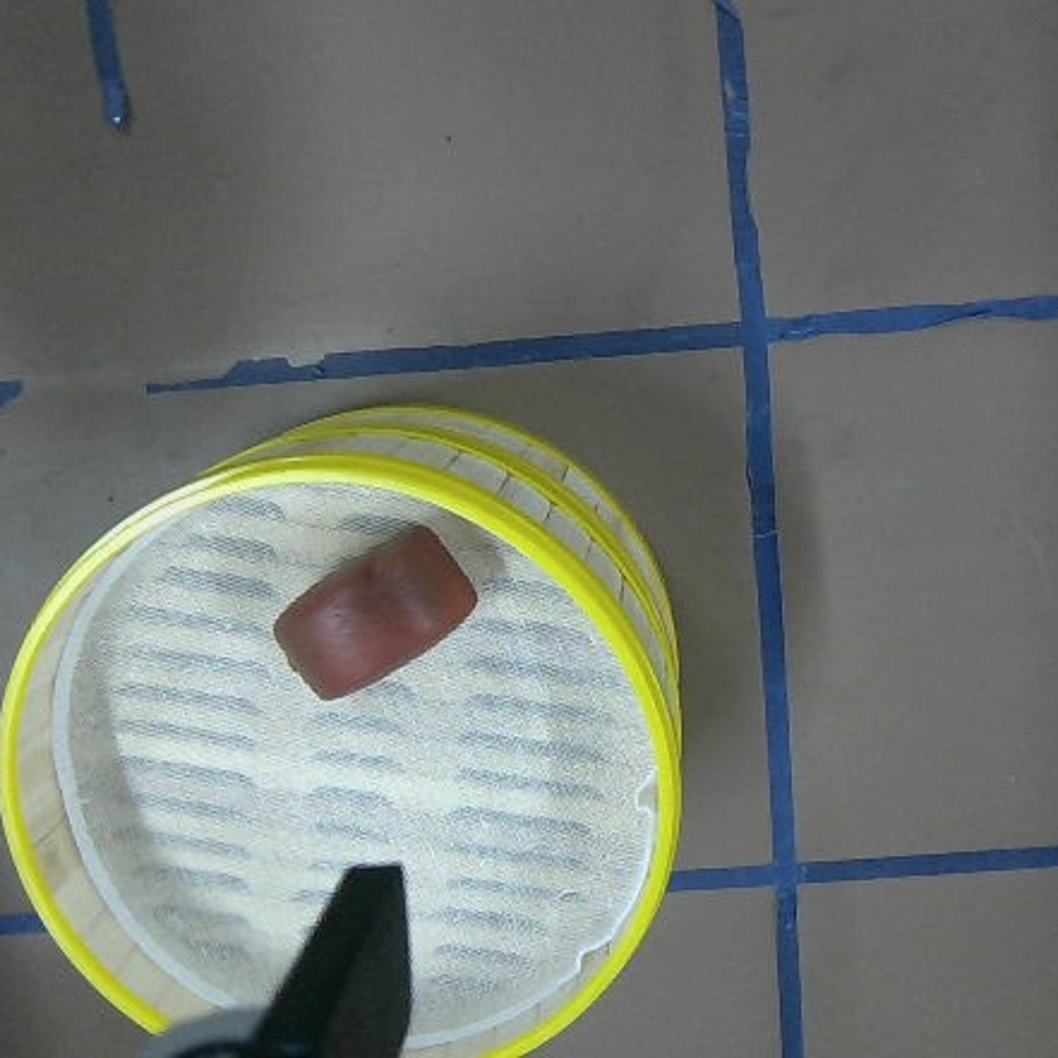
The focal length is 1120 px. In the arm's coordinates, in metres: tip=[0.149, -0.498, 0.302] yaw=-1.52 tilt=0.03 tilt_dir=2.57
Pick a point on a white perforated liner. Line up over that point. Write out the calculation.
White perforated liner: pixel (493, 768)
Where the gripper would land: (697, 522)
Offset right in the picture ≈ -0.075 m
Offset up in the picture ≈ -0.073 m
Picture right, in the arm's axes = (cos(yaw), sin(yaw)) = (cos(-1.52), sin(-1.52)) = (0.051, -0.999)
Picture up, in the arm's axes = (-sin(yaw), cos(yaw)) = (0.999, 0.051)
Move = offset right · picture right + offset up · picture up = -0.075 · (0.051, -0.999) + (-0.073) · (0.999, 0.051) = (-0.077, 0.071) m
Goal = tip + move = (0.149, -0.498) + (-0.077, 0.071) = (0.072, -0.427) m
Distance to move = √((-0.077)² + 0.071²) = 0.105 m
Lined up to begin with (within 0.02 m)? 0.105 ≥ 0.02, so no
